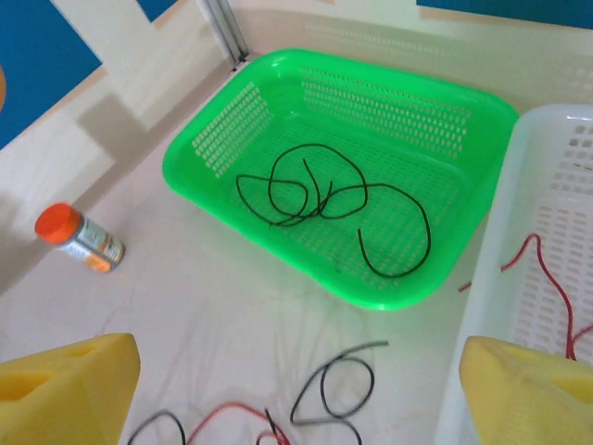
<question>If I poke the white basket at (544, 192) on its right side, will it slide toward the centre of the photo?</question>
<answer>Yes.</answer>
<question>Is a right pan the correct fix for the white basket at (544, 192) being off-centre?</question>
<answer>Yes.</answer>
